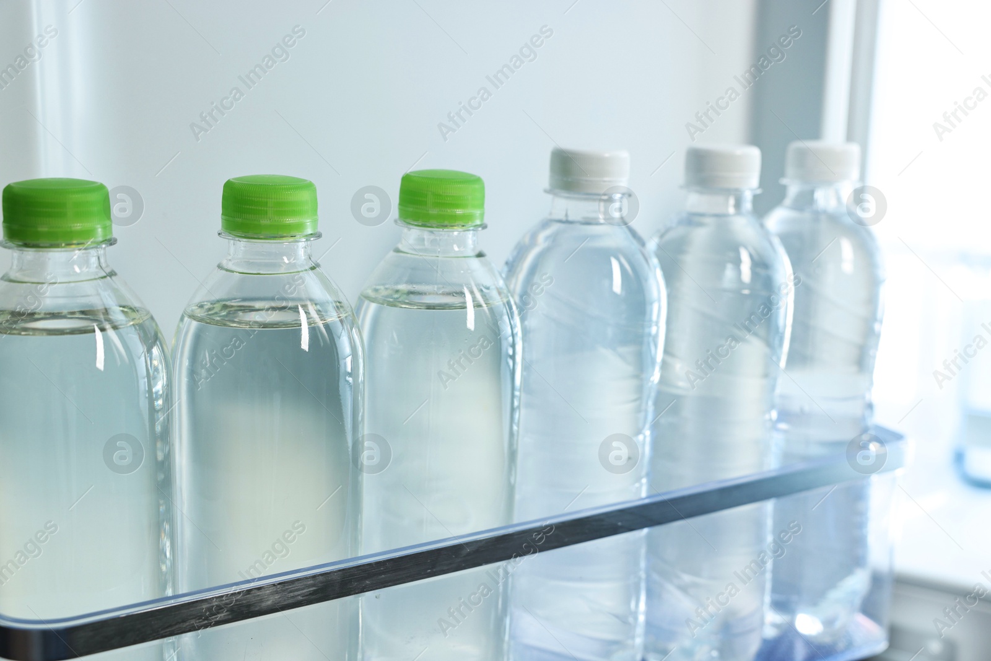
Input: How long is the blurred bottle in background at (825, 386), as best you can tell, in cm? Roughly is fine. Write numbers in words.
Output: twenty-two centimetres
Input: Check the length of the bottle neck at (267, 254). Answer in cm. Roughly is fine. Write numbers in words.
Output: three centimetres
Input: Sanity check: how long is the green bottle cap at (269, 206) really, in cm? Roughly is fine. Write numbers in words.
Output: three centimetres
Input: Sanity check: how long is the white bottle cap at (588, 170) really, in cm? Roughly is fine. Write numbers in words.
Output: three centimetres
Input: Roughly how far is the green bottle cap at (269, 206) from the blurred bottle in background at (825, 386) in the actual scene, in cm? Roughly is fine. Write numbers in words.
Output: twenty-nine centimetres
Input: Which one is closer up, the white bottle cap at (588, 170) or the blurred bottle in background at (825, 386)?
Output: the white bottle cap
